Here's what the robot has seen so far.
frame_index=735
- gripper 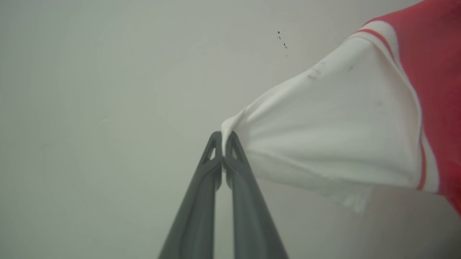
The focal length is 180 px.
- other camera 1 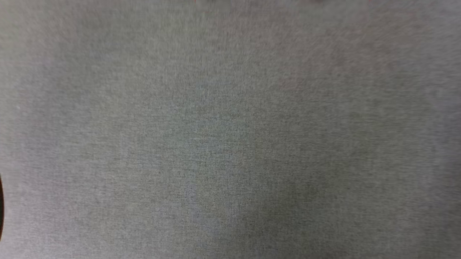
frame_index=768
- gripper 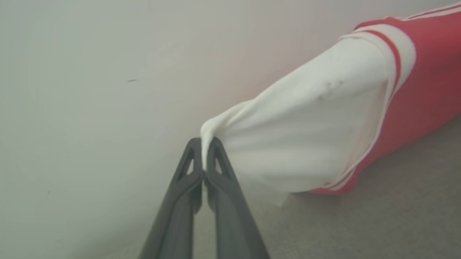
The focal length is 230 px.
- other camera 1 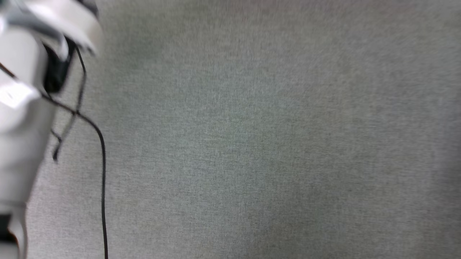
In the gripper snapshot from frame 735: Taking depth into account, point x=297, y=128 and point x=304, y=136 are 0.7 centimetres apart.
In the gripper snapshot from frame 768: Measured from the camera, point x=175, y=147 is 39.0 centimetres away.
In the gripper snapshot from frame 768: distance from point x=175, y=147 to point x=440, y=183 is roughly 34.6 centimetres
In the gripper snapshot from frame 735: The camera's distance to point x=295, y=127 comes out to 13.1 centimetres.
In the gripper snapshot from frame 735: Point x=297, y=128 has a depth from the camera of 13.1 centimetres.
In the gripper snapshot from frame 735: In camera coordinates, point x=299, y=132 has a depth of 13.1 centimetres.
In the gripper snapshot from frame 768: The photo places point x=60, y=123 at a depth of 32.5 centimetres.
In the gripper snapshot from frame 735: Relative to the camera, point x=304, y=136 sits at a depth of 13.1 centimetres.
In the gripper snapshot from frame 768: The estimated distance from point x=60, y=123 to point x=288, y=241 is 35.4 centimetres.
